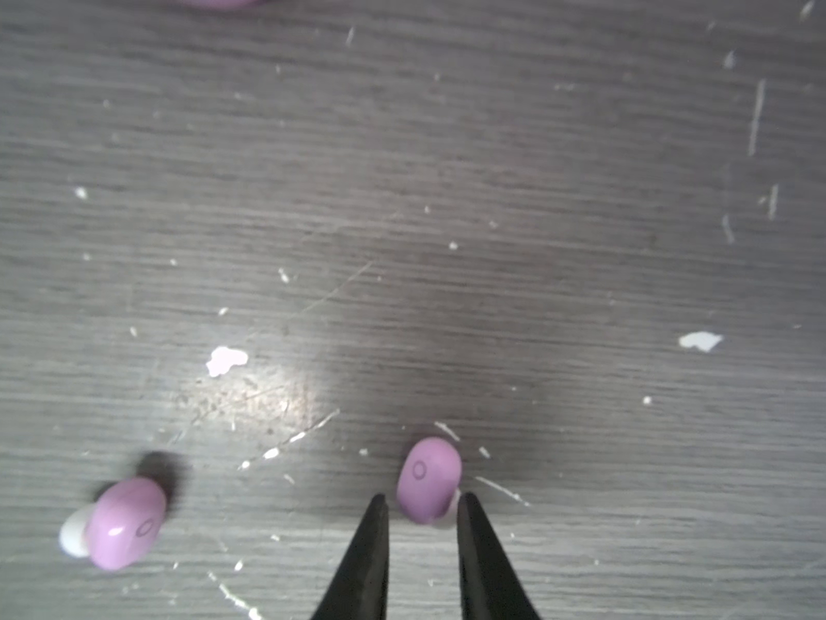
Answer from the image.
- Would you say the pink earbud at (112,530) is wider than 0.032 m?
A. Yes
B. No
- B. No
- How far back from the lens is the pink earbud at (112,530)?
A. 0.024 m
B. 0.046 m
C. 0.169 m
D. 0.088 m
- D. 0.088 m
